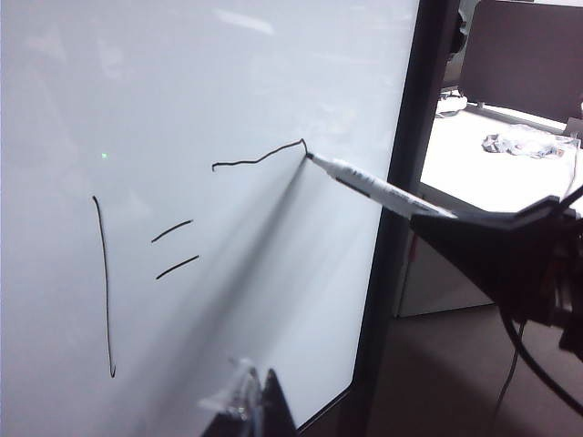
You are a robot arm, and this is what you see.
Operator: what in-plane offset gets the end effector aligned with the whiteboard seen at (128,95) in the wrist cam view
Robot: 7.5 cm left; 3.4 cm up
